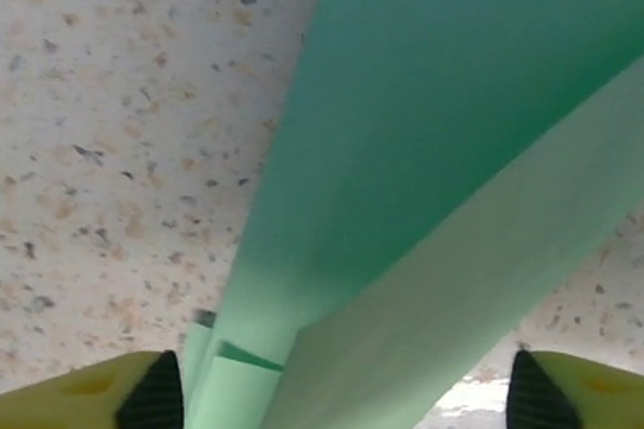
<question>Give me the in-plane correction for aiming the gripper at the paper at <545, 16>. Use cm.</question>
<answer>3.2 centimetres to the right; 4.3 centimetres up.</answer>
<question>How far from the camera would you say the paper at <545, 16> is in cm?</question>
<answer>10.6 centimetres.</answer>
